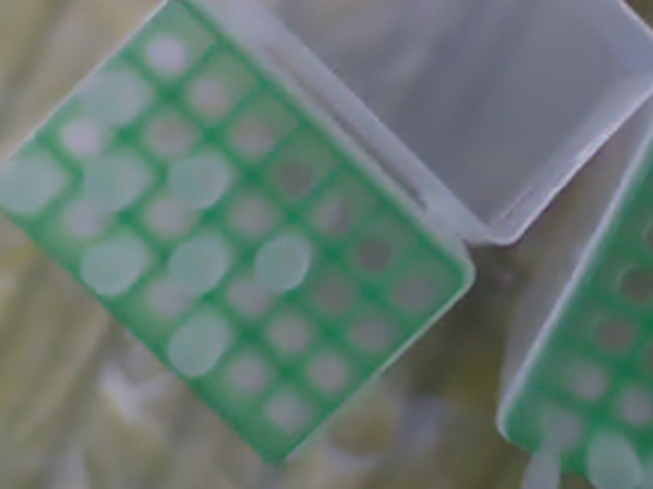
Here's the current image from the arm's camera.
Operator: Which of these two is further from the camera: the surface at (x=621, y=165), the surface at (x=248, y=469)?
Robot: surface at (x=248, y=469)
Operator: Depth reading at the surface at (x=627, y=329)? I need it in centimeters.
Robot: 40.4
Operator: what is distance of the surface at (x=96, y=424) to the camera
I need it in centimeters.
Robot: 57.0
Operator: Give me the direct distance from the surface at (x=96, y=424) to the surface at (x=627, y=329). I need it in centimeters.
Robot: 25.1
